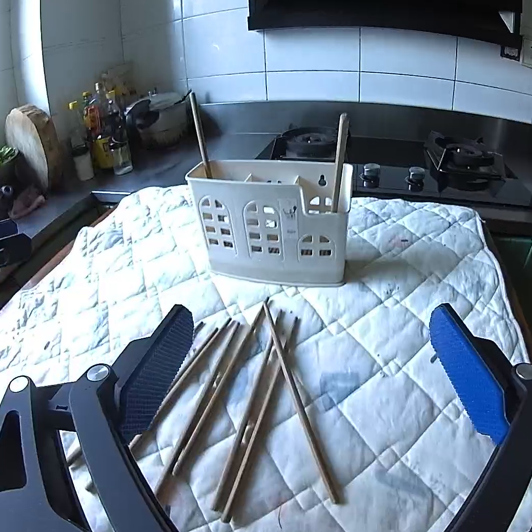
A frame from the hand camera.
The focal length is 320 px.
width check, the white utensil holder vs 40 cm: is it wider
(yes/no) no
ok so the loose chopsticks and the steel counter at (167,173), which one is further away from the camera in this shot the steel counter
